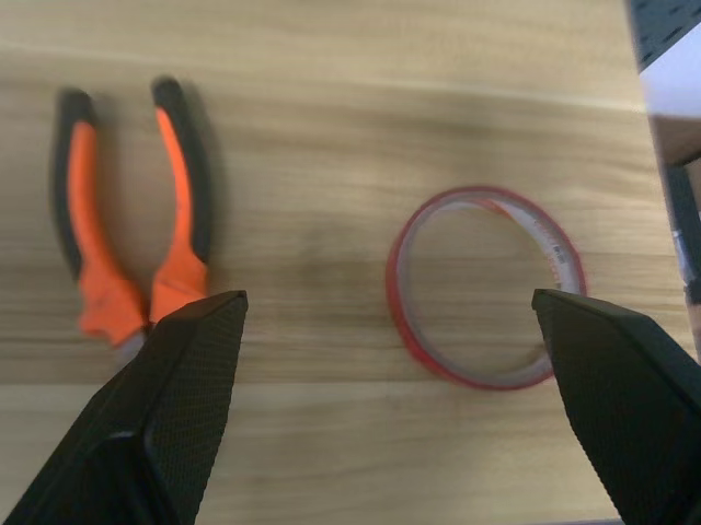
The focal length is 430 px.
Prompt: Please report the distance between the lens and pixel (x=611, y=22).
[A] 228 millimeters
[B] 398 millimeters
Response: A

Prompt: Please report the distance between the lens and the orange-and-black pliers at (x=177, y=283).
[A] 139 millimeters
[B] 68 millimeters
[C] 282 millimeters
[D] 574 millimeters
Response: A

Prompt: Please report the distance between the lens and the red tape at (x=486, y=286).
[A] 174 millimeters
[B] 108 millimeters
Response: A

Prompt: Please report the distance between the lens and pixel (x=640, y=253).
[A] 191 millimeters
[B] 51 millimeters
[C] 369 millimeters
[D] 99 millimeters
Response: A

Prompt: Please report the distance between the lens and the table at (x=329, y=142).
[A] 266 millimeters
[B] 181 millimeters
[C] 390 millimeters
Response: B

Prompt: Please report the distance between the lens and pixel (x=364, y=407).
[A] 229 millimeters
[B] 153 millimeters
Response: B

